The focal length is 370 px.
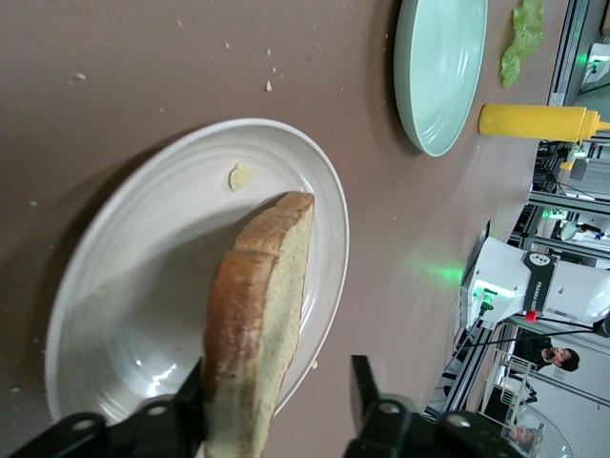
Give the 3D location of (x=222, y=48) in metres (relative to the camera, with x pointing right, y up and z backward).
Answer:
(-0.044, 0.096, -0.191)

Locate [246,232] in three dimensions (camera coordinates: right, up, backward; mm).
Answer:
(-25, 0, -150)

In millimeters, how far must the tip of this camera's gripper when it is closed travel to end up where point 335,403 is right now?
275

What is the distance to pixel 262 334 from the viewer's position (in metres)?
0.128

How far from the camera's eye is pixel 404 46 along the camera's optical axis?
0.300 metres

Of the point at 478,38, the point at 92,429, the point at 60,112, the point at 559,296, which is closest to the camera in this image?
the point at 92,429

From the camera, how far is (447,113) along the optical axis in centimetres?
43.1

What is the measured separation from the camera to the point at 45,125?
13.7 cm

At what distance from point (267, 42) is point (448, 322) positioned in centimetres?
73.0

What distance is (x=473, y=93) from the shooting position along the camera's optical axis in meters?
0.451

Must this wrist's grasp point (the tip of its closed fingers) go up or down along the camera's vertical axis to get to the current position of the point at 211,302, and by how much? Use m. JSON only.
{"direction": "up", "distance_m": 0.039}

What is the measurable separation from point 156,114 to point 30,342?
11.0cm

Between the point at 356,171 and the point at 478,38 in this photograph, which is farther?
the point at 478,38

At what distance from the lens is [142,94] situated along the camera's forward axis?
0.163 meters

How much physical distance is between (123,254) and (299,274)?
93 millimetres

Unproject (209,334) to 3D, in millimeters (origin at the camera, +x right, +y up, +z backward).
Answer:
(-32, -33, -121)

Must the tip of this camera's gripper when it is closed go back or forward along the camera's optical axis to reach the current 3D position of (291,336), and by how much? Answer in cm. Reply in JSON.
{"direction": "forward", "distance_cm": 4.3}

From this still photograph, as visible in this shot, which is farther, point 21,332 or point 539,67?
point 539,67

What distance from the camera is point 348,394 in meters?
0.425

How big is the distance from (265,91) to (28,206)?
137mm

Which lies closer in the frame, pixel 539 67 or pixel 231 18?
pixel 231 18

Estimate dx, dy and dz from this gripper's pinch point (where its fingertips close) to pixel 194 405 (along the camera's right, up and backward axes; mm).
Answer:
(-29, 3, 38)

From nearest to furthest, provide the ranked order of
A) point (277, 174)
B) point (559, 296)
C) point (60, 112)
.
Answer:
point (60, 112) → point (277, 174) → point (559, 296)

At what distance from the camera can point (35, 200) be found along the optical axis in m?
0.140

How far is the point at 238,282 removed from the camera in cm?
12.3

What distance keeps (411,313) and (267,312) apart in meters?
0.464

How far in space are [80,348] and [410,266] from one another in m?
0.418
